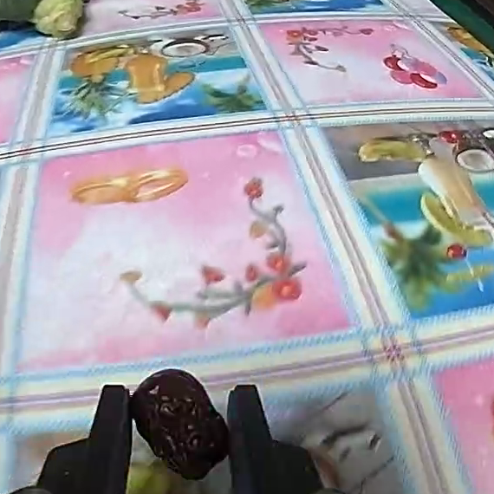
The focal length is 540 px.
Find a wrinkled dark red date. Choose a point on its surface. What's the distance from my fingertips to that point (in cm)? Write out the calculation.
Where the fingertips would meet: pixel (179, 416), depth ≈ 12.9 cm
Wrinkled dark red date: pixel (173, 415), depth ≈ 11.6 cm
Ahead = object depth − fingertip depth = 11.6 − 12.9 = -1.3 cm
Right of the fingertips ≈ -0.1 cm
Down from the fingertips ≈ -0.4 cm
Straight-line distance = √(ahead² + right² + down²) = √((-1.3)² + (-0.1)² + (-0.4)²) = 1.4 cm
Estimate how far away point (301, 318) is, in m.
0.180
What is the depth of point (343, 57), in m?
0.308
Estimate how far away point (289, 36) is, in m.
0.333
